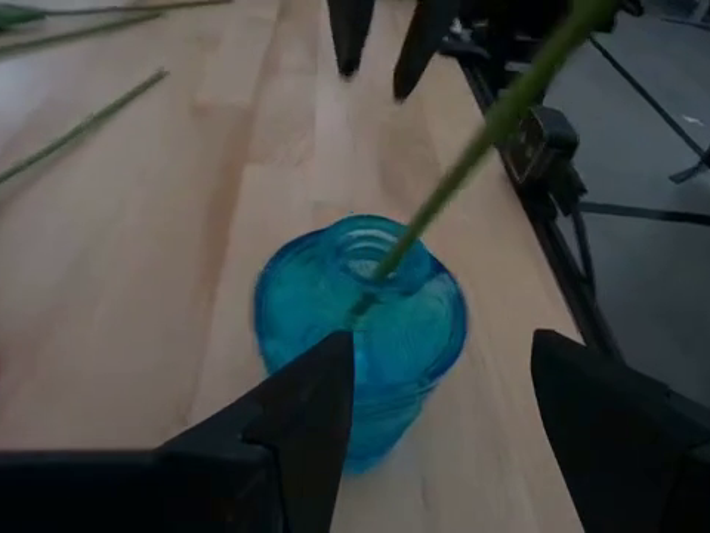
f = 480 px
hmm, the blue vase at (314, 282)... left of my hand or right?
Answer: left
